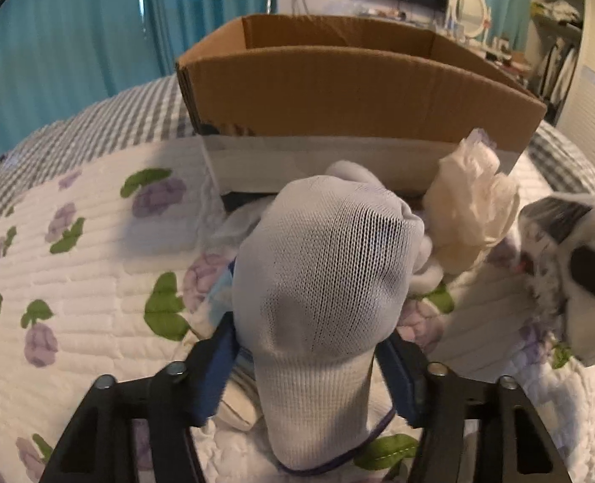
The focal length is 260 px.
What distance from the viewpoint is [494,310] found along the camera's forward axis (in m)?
0.13

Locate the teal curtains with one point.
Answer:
[75, 44]

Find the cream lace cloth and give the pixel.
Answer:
(472, 212)

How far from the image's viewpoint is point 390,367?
0.09m

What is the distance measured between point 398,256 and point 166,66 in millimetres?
2153

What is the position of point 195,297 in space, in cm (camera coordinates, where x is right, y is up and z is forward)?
(-6.2, -3.3, 14.8)

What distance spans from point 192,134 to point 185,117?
4.5 centimetres

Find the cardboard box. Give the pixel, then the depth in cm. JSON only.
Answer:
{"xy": [349, 95], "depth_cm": 10.2}

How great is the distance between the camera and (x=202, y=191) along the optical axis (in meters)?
0.19

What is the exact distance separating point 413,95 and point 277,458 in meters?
0.18

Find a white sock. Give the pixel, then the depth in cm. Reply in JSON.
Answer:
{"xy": [319, 289], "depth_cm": 7.8}

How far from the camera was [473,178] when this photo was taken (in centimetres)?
10.0

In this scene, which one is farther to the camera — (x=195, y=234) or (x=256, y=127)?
(x=195, y=234)

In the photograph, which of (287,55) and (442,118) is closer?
(287,55)

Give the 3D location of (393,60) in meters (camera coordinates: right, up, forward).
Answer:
(0.041, 0.079, 0.087)

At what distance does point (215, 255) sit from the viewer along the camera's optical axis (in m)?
0.16

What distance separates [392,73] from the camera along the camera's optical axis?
93mm

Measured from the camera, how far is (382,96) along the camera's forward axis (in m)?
0.10

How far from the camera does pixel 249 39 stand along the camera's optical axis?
0.666 feet

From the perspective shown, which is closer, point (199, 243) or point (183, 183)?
point (199, 243)

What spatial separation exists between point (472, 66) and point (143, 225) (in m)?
0.31

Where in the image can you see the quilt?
(75,289)
